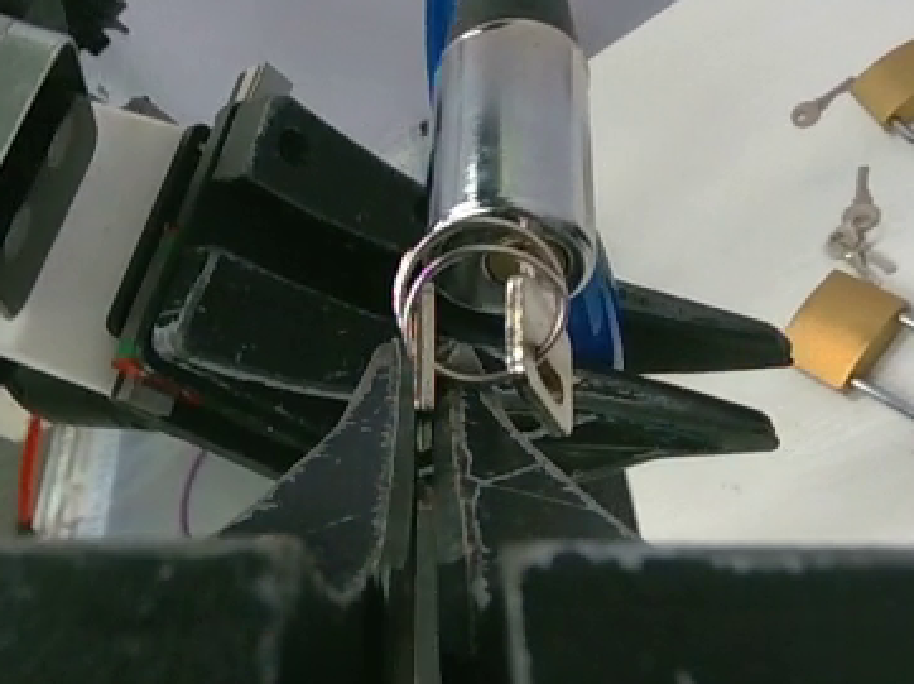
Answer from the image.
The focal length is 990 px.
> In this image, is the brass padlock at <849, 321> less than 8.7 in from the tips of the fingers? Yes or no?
No
